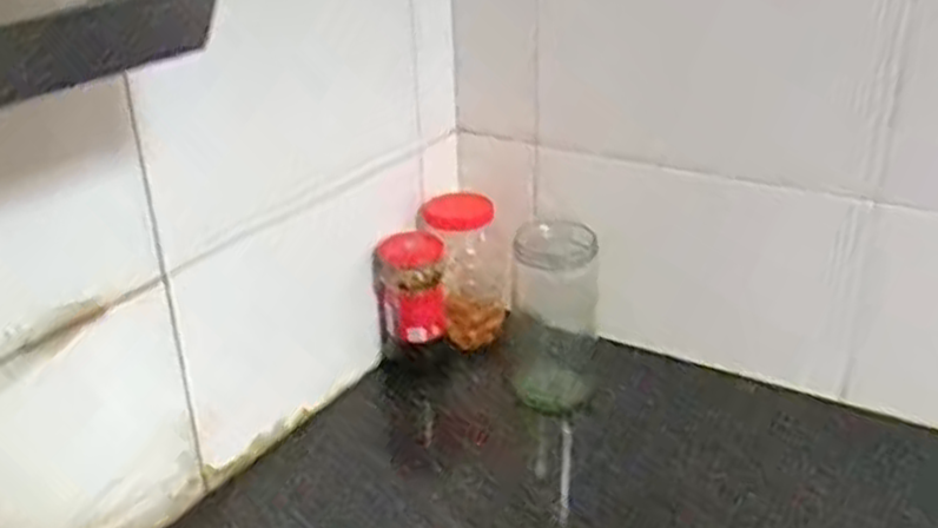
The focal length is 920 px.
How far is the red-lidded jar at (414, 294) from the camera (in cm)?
92.0
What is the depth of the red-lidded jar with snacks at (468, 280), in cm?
97.8
